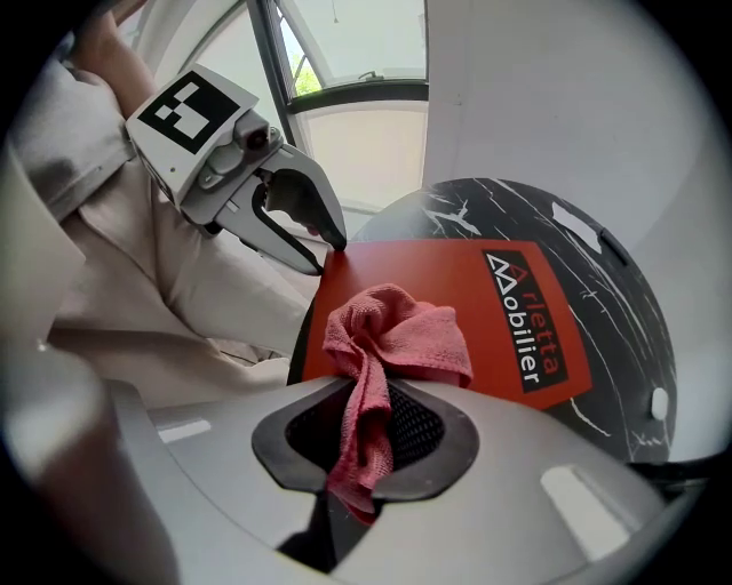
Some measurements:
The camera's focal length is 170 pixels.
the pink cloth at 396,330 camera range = 11 centimeters
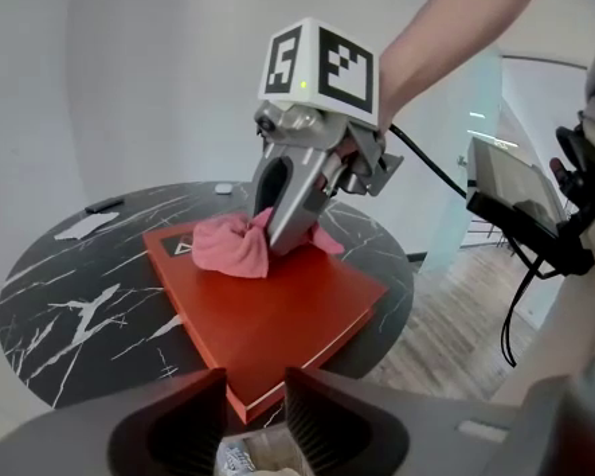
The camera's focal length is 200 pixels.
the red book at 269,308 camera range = 15 centimeters
